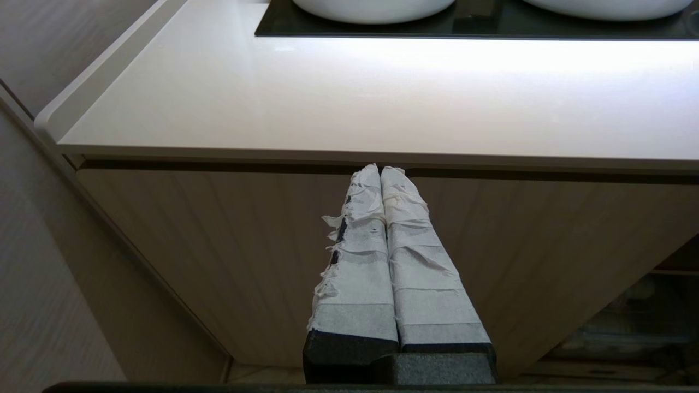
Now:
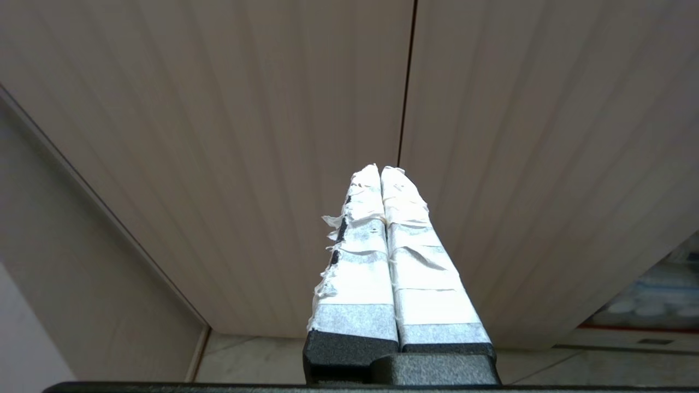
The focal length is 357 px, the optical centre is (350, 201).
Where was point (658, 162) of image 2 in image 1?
[566, 270]
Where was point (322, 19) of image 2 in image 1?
[336, 201]
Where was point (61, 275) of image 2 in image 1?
[136, 336]
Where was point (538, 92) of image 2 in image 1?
[478, 235]
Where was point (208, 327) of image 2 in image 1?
[230, 358]
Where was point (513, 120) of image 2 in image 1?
[463, 248]
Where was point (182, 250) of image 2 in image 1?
[221, 309]
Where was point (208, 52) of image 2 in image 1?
[261, 213]
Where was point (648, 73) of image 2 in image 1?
[546, 229]
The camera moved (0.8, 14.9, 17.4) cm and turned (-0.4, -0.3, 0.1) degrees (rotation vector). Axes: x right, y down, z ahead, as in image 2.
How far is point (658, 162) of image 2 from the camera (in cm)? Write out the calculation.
In image 1: (566, 270)
Lens distortion: small
Corrected for the turn = (566, 270) rotated by (0.4, 0.3, -0.1) degrees = (568, 267)
Parallax in y = 267 - 162 = 105 px
Pixels from centre = 267 - 201 = 66 px
Depth = (focal length × move down - pixels from centre × move ahead) / parallax = (357 × 14.9 - 66 × 17.4) / 105 = (5319.3 - 1148.4) / 105 = 4170.9 / 105 = 39.7 cm
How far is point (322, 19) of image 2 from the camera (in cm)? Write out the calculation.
In image 1: (336, 201)
Lens distortion: small
Corrected for the turn = (336, 201) rotated by (0.4, 0.3, -0.1) degrees = (338, 199)
Parallax in y = 199 - 19 = 180 px
Pixels from centre = 199 - 201 = -2 px
Depth = (focal length × move down - pixels from centre × move ahead) / parallax = (357 × 14.9 - (-2) × 17.4) / 180 = (5319.3 - (-34.8)) / 180 = 5354.1 / 180 = 29.7 cm
